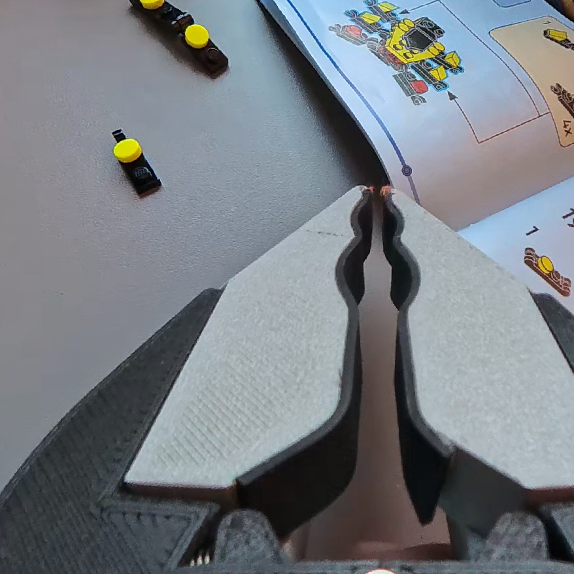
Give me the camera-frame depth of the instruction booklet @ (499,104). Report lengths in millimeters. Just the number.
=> 164
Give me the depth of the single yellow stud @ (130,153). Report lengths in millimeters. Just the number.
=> 177
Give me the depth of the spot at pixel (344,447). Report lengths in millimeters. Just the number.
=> 78
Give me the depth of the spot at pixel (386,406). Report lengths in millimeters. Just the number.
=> 155
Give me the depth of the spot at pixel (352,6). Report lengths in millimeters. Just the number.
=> 189
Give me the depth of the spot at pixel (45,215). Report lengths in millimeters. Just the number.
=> 178
